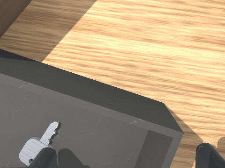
### distance camera the bin at 77,128
Use centimetres. Answer in JSON.
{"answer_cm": 15.4}

### What is the distance between the camera and the spot at 34,43 (centimetres)? Answer in JSON.
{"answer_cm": 14.8}

### Under 9.8 centimeters from the camera, the key at 37,144? Answer in JSON.
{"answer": false}

### how far away is the spot at 123,53 from the camera in this shot
Use centimetres. Answer in JSON.
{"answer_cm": 14.6}

### What's the camera depth reading for the spot at 222,38 (centimetres)? Answer in JSON.
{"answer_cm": 14.1}

### From this vantage point, how far off is the spot at 189,36 (centimetres)? Answer in JSON.
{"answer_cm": 14.2}

